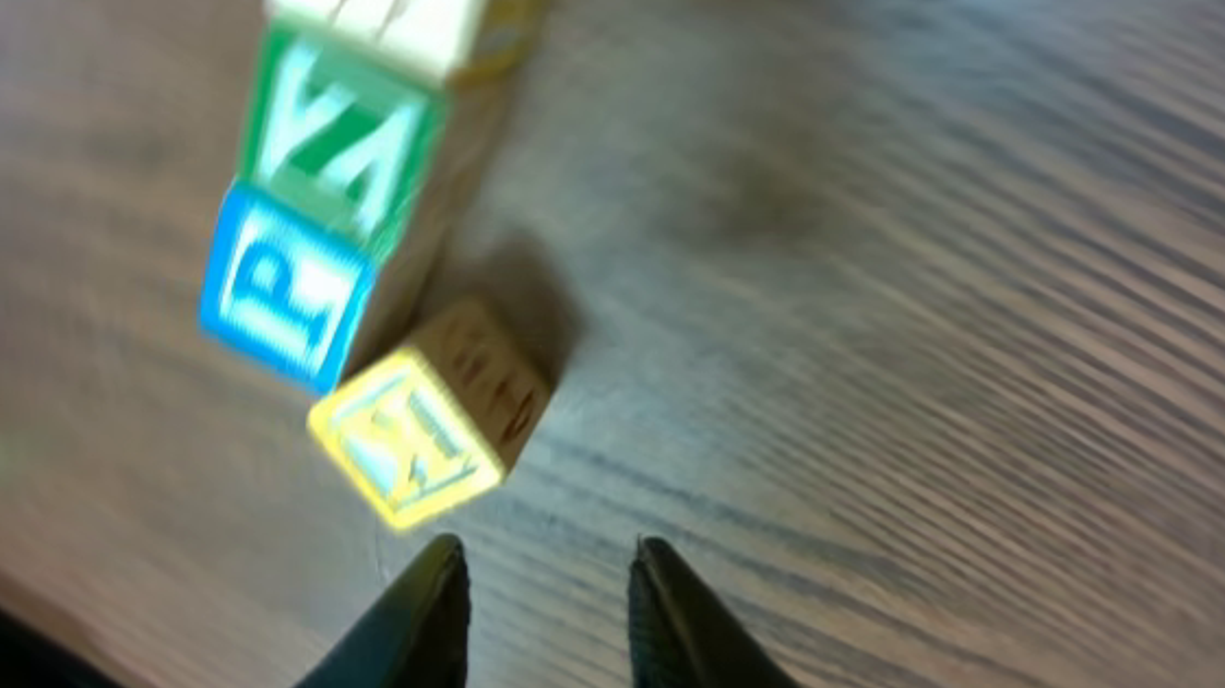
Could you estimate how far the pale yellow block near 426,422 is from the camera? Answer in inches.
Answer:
4.9
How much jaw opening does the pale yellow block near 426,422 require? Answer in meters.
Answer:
0.029
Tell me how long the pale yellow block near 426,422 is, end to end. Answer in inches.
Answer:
1.6
